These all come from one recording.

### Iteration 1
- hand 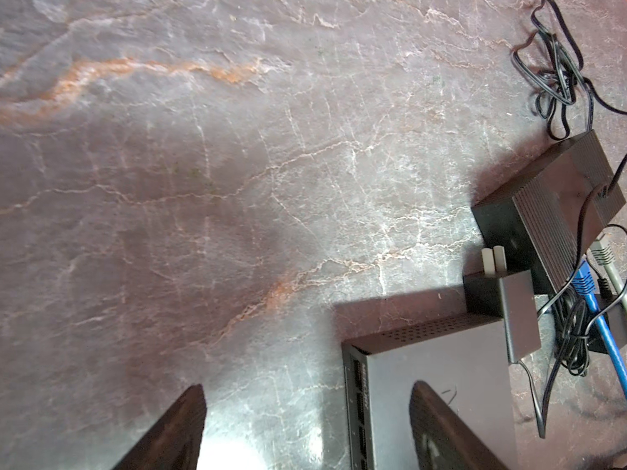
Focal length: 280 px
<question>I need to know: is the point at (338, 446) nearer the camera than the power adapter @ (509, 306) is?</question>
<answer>yes</answer>

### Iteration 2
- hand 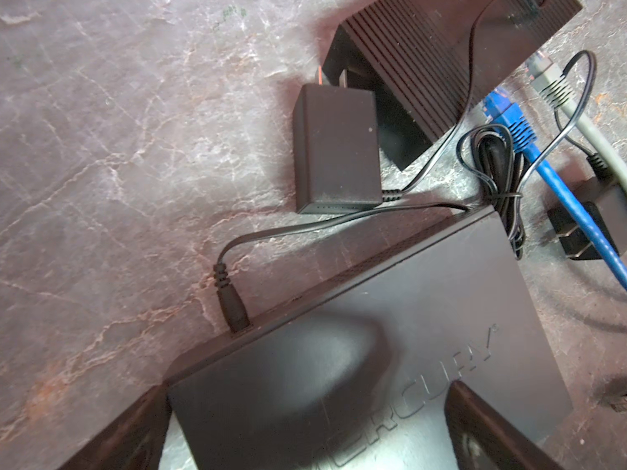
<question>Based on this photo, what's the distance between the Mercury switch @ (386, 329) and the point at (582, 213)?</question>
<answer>roughly 5.2 inches</answer>
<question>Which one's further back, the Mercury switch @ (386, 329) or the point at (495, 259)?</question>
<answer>the point at (495, 259)</answer>
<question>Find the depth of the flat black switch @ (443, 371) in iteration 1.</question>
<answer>roughly 5.6 inches</answer>
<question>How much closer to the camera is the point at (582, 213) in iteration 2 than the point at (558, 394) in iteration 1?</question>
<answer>3.2 inches</answer>
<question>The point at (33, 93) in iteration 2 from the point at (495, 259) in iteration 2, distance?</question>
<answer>roughly 8.3 inches</answer>
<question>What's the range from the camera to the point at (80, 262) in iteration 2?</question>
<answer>roughly 4.4 inches</answer>
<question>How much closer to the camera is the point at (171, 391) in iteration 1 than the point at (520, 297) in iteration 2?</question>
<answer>0.9 inches</answer>
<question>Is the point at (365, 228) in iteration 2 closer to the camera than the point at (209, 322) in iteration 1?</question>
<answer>no</answer>
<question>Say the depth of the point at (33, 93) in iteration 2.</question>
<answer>roughly 4.5 inches</answer>
